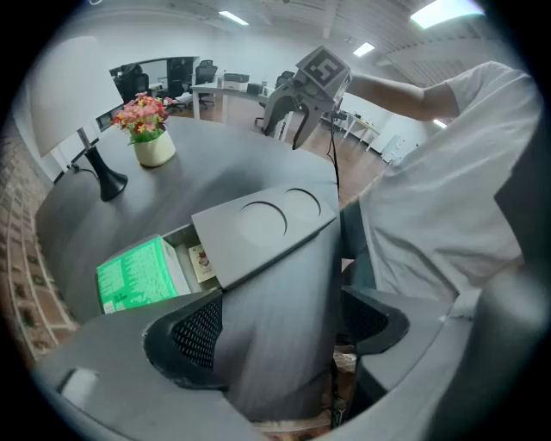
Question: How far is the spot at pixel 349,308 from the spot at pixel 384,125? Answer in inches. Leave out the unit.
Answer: 247.6

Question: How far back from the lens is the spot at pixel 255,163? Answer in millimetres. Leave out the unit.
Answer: 387

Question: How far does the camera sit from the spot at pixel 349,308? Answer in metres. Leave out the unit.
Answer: 0.068

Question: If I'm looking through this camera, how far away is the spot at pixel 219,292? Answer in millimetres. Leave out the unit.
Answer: 76

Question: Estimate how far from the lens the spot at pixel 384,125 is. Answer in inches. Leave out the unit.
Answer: 131.7

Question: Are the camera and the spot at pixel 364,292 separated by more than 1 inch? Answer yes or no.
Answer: Yes.

